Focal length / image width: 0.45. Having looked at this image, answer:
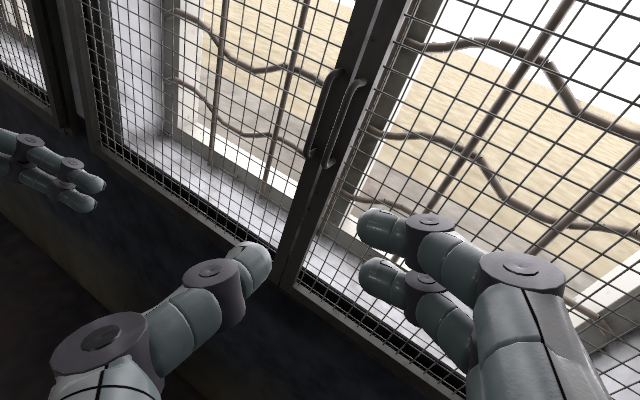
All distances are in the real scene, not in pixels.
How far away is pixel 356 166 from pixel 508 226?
3243 mm

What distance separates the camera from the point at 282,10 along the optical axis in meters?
11.772

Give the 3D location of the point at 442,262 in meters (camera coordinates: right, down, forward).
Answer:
(0.036, 0.018, 0.087)

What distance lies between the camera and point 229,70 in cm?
430.8

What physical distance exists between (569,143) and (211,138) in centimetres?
1012.7

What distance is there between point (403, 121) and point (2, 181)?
4749 mm

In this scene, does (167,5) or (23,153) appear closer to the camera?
(23,153)

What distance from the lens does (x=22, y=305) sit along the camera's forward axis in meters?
1.141

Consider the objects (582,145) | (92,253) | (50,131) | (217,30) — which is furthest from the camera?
(582,145)

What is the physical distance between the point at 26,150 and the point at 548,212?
15.397ft

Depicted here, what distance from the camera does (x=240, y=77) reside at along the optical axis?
4.216m

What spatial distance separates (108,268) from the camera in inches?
40.35

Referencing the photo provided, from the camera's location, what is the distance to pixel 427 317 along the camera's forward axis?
9.8cm

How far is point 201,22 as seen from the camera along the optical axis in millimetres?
537

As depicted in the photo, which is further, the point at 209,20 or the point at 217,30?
the point at 209,20

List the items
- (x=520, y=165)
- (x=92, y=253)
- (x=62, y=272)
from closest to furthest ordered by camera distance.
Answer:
(x=92, y=253) → (x=62, y=272) → (x=520, y=165)

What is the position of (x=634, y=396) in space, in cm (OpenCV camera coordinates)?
(38.9, 24.3, 36.6)

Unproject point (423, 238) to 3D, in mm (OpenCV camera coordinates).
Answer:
(34, 13, 96)

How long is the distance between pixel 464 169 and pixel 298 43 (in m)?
4.102

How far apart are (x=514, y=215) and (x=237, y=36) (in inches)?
233.35

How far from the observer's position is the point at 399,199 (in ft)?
8.686

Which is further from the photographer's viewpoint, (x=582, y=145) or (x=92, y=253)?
(x=582, y=145)

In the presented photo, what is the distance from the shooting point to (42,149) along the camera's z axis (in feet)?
0.816
